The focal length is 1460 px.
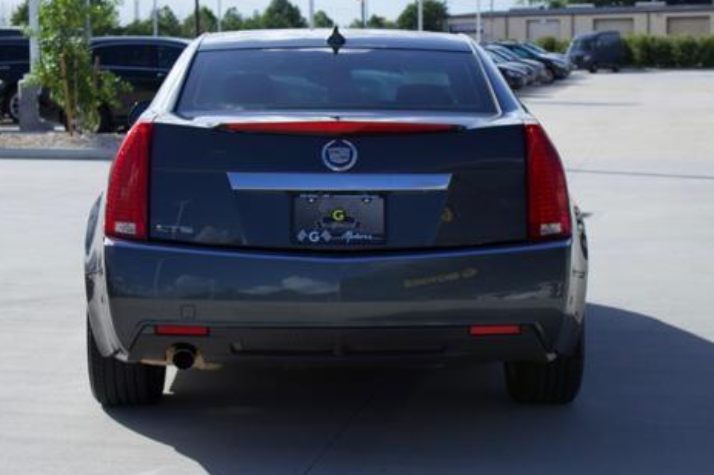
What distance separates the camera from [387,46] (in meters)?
6.51

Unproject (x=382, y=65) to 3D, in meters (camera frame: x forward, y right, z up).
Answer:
(6.28, 0.11, 0.74)

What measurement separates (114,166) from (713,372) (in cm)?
315

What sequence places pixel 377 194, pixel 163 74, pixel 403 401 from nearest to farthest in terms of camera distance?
1. pixel 377 194
2. pixel 403 401
3. pixel 163 74

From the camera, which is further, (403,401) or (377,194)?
(403,401)

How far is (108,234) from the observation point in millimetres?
5504

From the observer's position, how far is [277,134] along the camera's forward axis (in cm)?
538

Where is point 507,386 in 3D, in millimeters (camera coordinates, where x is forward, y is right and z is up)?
(6534, 669, -665)

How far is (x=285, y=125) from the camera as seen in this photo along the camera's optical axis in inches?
212

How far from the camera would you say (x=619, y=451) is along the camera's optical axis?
18.7ft

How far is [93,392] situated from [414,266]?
1.74 meters

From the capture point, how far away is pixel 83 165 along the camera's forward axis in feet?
61.0

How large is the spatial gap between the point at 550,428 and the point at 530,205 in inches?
42.6

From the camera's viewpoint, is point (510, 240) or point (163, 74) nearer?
point (510, 240)

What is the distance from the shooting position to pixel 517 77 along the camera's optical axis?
148ft

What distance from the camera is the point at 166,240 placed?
539 centimetres

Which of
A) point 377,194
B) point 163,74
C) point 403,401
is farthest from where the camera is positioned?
point 163,74

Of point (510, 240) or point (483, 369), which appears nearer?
point (510, 240)

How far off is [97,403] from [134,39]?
18.5 m

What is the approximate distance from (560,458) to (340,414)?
1093 millimetres

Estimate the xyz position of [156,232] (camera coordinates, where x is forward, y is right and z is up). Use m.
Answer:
(5.40, -0.74, 0.02)

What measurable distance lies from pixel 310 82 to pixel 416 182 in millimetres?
931

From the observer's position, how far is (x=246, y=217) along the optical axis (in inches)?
210
